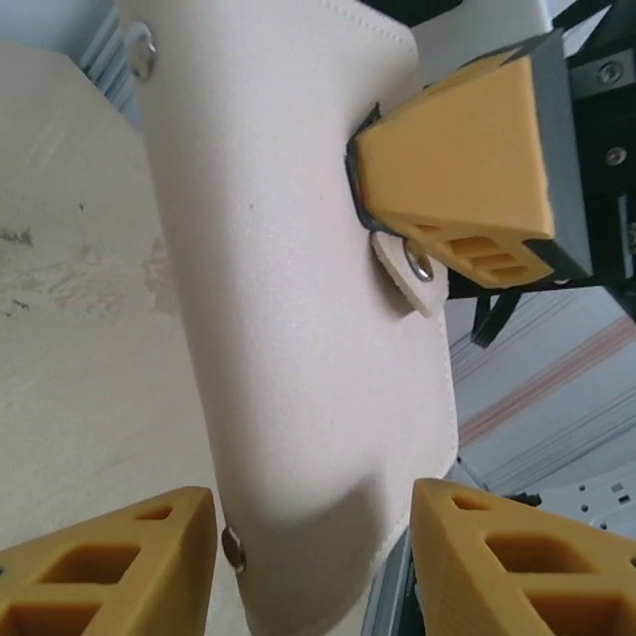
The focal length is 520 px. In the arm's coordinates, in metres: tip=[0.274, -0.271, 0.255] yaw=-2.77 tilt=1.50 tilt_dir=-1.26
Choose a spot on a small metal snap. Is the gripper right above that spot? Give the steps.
Small metal snap: pixel (232, 545)
Where the gripper would land: (307, 503)
Offset right in the picture ≈ -0.011 m
Offset up in the picture ≈ -0.010 m
Picture right, in the arm's axes = (cos(yaw), sin(yaw)) = (cos(-2.77), sin(-2.77)) = (-0.932, -0.363)
Picture up, in the arm's axes = (-sin(yaw), cos(yaw)) = (0.363, -0.932)
Move = offset right × picture right + offset up × picture up = -0.011 × (-0.932, -0.363) + (-0.010) × (0.363, -0.932) = (0.007, 0.013) m
Target = tip + move = (0.274, -0.271) + (0.007, 0.013) = (0.281, -0.258) m
Length of the move = √(0.007² + 0.013²) = 0.015 m
Lined up (within 0.02 m)? 0.015 < 0.02, so yes
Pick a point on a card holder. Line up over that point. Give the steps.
Card holder: pixel (282, 265)
Where the gripper would land: (307, 503)
Offset right in the picture ≈ -0.033 m
Offset up in the picture ≈ 0.006 m
Picture right, in the arm's axes = (cos(yaw), sin(yaw)) = (cos(-2.77), sin(-2.77)) = (-0.932, -0.363)
Picture up, in the arm's axes = (-sin(yaw), cos(yaw)) = (0.363, -0.932)
Move = offset right × picture right + offset up × picture up = -0.033 × (-0.932, -0.363) + 0.006 × (0.363, -0.932) = (0.033, 0.006) m
Target = tip + move = (0.274, -0.271) + (0.033, 0.006) = (0.307, -0.265) m
Length of the move = √(0.033² + 0.006²) = 0.034 m
Lined up before moving (within 0.02 m)? 0.034 ≥ 0.02, so no
